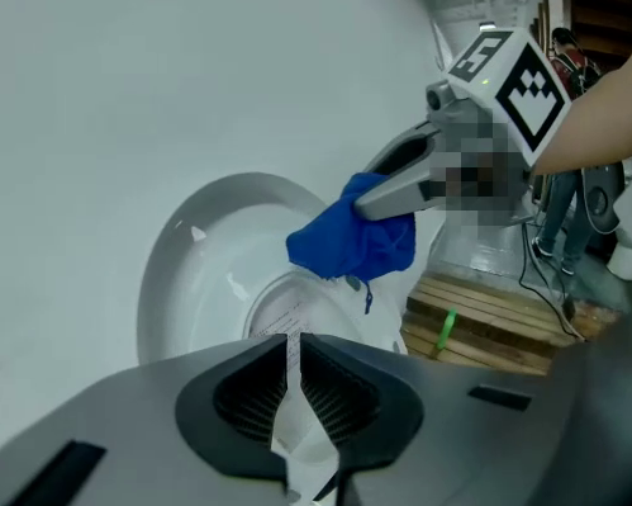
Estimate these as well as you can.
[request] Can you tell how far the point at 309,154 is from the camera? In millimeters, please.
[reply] That's 357 mm.
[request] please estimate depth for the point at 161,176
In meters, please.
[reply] Estimated at 0.189 m.
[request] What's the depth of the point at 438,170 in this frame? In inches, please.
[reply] It's roughly 4.8 in from the lens.
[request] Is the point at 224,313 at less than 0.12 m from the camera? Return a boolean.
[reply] False
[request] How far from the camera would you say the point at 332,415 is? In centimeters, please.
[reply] 8.5 cm.
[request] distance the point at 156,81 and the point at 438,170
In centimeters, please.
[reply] It comes to 34.0 cm.
